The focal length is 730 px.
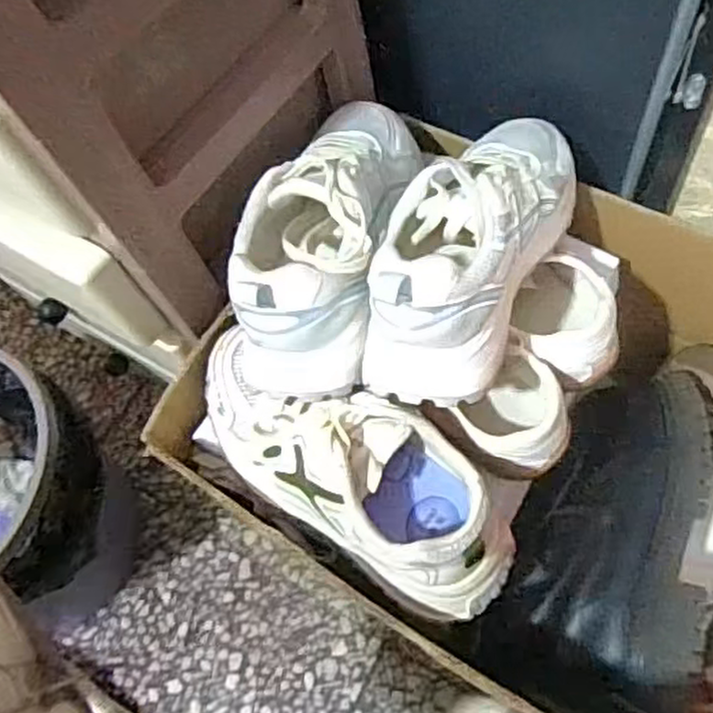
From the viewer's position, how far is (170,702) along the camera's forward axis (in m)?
0.79

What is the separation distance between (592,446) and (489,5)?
360mm

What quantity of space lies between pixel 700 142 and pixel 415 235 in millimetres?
239

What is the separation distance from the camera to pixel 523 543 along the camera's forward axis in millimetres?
586

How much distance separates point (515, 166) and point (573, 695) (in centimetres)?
45.7

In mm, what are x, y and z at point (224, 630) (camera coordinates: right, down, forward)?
(-124, 267, 798)

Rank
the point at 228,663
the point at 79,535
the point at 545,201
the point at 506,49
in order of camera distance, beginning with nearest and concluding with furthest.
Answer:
the point at 545,201
the point at 506,49
the point at 79,535
the point at 228,663

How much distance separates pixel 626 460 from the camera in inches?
22.70

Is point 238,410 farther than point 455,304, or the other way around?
point 238,410

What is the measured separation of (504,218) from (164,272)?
0.23 meters

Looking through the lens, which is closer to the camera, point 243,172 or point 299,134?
point 243,172

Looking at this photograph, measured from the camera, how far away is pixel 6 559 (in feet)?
1.96

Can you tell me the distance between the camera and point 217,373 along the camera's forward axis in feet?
1.79

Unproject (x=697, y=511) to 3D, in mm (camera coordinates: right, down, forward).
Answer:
(256, 115, 534)

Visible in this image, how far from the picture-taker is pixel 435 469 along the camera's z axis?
0.51 m

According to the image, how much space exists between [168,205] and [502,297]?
222mm

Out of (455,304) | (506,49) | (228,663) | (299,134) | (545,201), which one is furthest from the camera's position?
(228,663)

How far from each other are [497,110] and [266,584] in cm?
53.0

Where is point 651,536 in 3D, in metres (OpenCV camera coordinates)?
(0.222, 0.134, 0.542)

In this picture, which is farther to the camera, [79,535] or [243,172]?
[79,535]

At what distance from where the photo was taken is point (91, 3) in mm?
366

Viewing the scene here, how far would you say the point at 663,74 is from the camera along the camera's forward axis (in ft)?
1.45

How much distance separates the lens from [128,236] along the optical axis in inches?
18.15
